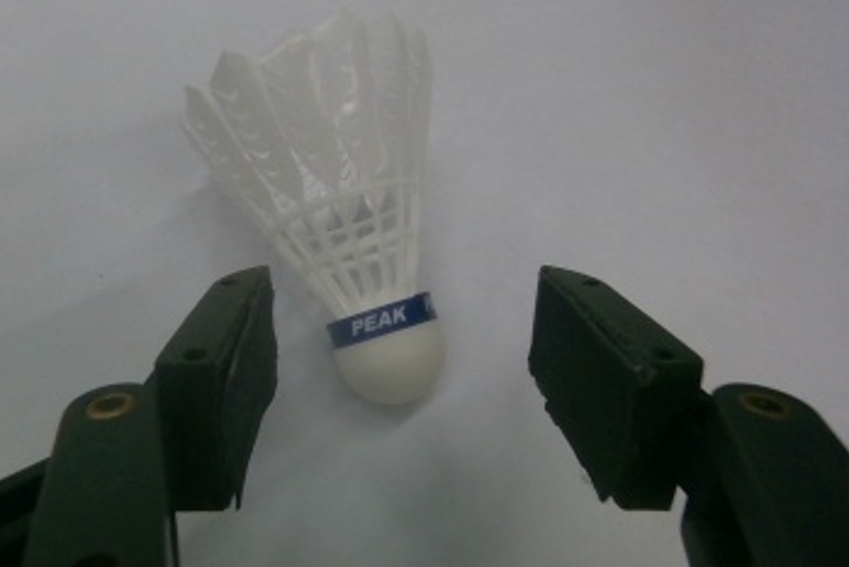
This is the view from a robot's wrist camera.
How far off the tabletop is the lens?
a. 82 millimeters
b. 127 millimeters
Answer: b. 127 millimeters
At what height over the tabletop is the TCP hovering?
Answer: 27 millimeters.
